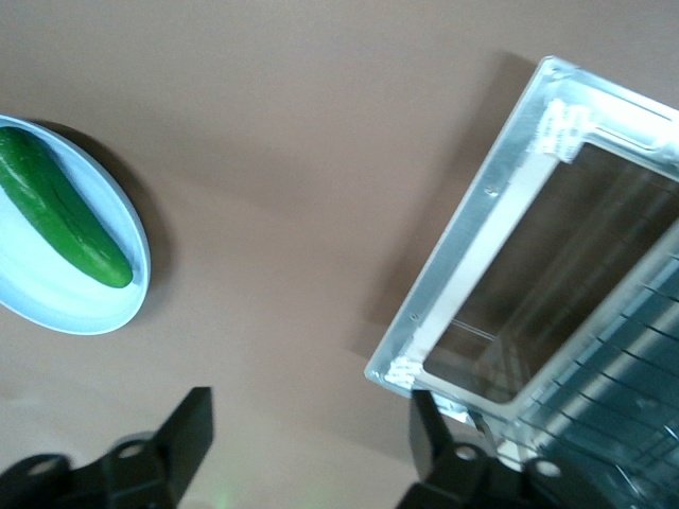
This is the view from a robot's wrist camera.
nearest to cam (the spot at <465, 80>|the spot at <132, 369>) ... The spot at <465, 80>
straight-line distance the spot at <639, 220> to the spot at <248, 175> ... 12.0 inches
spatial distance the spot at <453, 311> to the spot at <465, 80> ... 6.8 inches
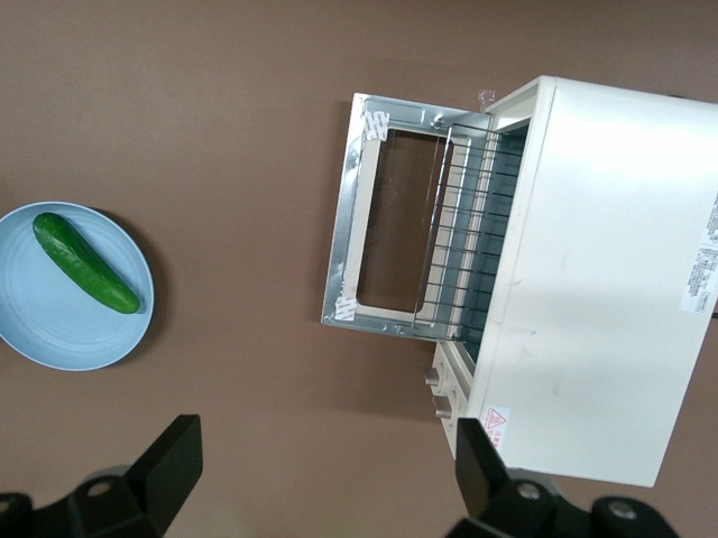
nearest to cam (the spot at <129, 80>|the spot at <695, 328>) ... The spot at <695, 328>
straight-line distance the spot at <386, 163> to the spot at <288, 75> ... 6.3 inches
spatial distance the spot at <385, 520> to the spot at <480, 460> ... 25.6 inches
